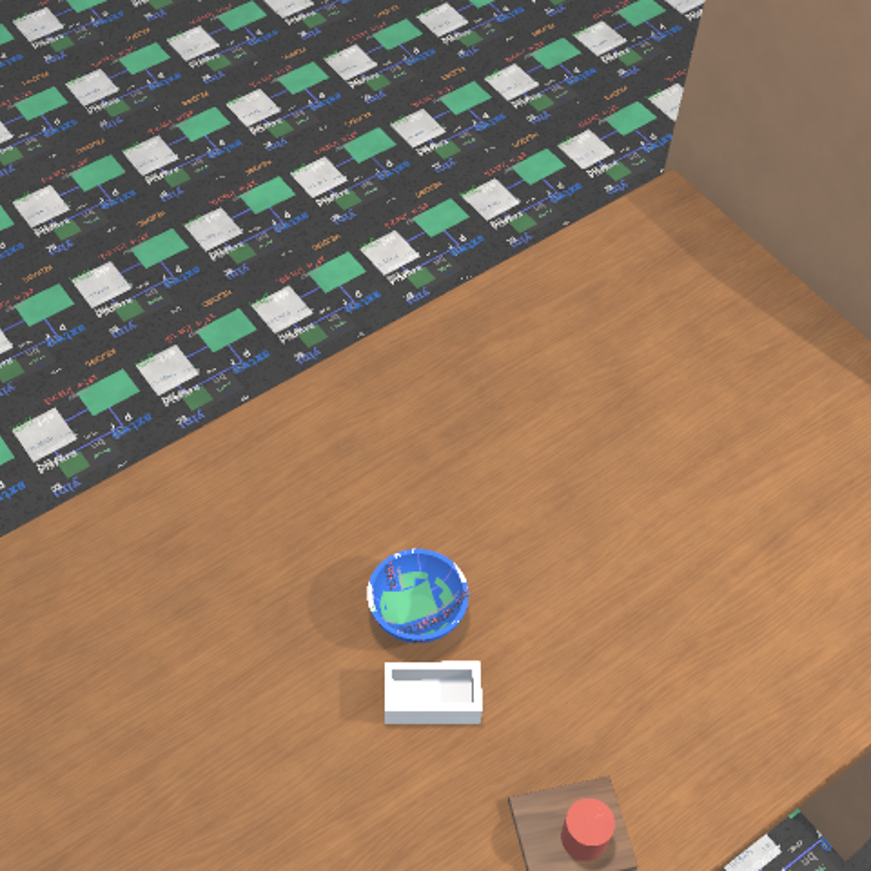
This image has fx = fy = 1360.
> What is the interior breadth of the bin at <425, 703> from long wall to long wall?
Roughly 30 millimetres
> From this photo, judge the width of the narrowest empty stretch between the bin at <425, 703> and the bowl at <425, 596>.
Roughly 17 millimetres
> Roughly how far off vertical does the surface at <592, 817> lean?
Roughly 90 degrees
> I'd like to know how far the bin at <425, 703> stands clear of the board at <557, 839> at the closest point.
Roughly 68 millimetres
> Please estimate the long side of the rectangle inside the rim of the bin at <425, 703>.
Roughly 67 millimetres
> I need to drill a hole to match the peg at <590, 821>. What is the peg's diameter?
Roughly 37 millimetres
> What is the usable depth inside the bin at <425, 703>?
Roughly 22 millimetres
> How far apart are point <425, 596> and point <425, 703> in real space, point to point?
Roughly 102 millimetres
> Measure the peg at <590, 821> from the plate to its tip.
Roughly 37 millimetres
